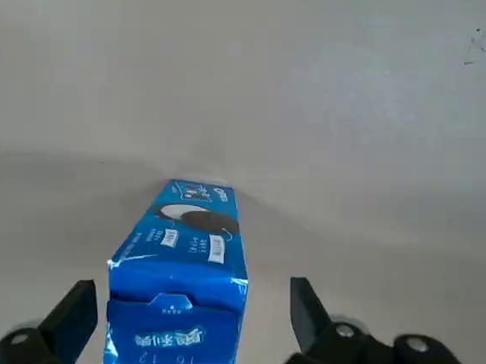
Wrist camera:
Quick one: lateral offset from the jaws to the blue cookie box at pixel (183, 258)? 0.6 cm left
What's the z-distance of the blue cookie box at pixel (183, 258) from the camera? 14.8 cm
As viewed from the wrist camera, by how much is the blue cookie box at pixel (183, 258) above or below the gripper's line? 1.4 cm up
